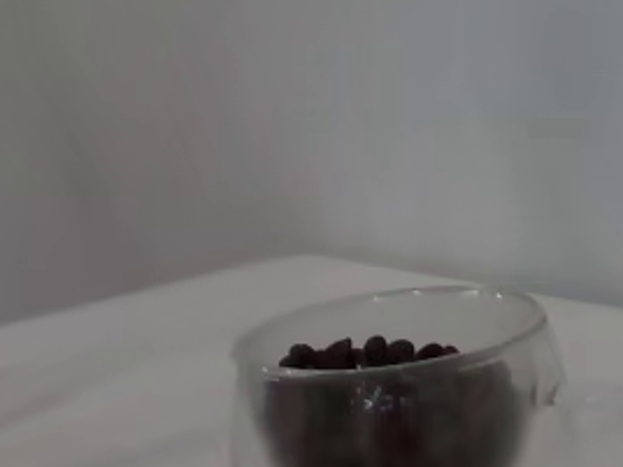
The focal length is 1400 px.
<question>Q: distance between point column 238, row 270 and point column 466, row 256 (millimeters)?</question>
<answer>Close to 144 mm.</answer>
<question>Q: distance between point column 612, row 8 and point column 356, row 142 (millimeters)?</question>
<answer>Close to 185 mm.</answer>
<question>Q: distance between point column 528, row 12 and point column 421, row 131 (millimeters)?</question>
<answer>Close to 97 mm.</answer>
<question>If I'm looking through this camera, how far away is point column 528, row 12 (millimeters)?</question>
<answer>That's 628 mm.</answer>
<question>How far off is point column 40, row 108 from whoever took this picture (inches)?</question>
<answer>Close to 38.0 in.</answer>
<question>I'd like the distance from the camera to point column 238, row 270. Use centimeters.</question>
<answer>It's 78.4 cm away.</answer>
